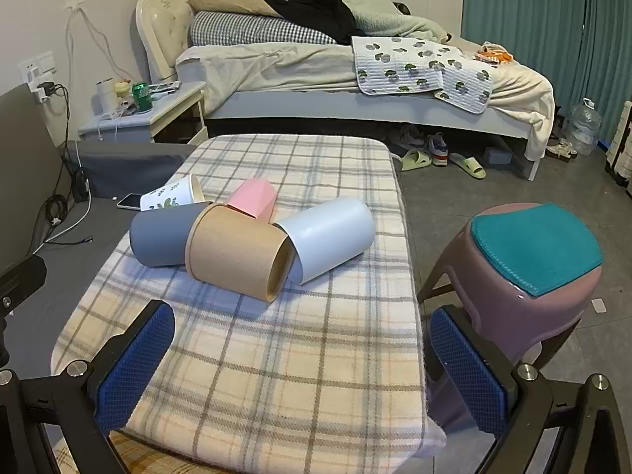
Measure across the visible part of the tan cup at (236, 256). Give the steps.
Actual size ≈ 7.5 cm
Opposite edges: (225, 288), (251, 218)
Size in pixels = sqrt((251 - 225)^2 + (288 - 218)^2) = 75 px
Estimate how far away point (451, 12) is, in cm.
209.0
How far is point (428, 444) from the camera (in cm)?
19.0
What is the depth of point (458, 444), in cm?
53.2
